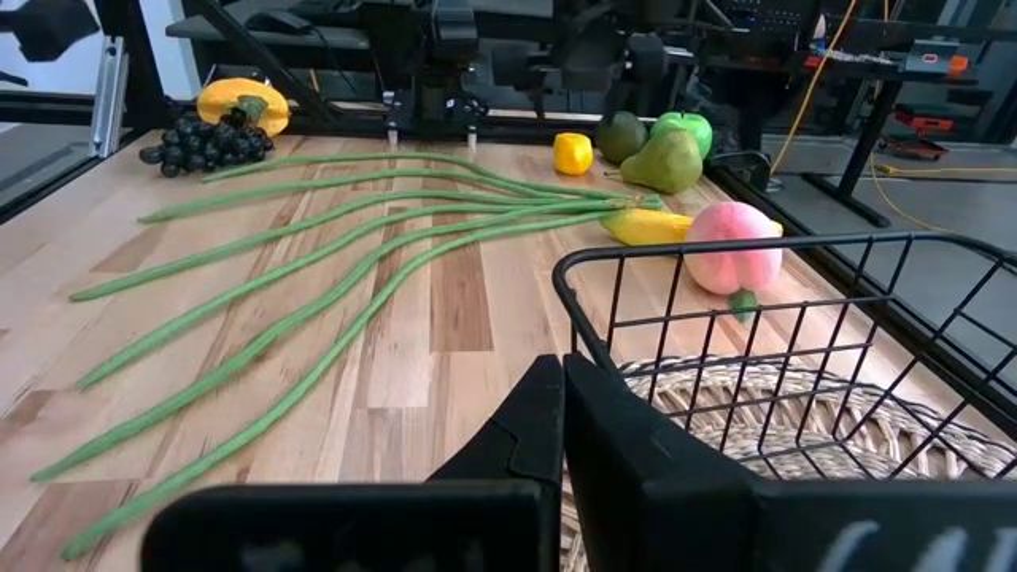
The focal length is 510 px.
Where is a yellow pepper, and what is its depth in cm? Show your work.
Location: (574, 148)
Edge pixels: (553, 151), (594, 156)
Size in the image = sqrt((594 - 553)**2 + (156 - 151)**2) = 41 px
True size ~ 5.2 cm
Distance = focal length * true size / size in the image = 510 * 5.2 / 41 = 64.7 cm
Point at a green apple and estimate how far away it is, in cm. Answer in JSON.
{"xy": [676, 119], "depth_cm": 66.2}
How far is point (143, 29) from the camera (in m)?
0.602
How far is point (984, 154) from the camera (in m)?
4.255
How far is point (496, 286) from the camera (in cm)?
41.9
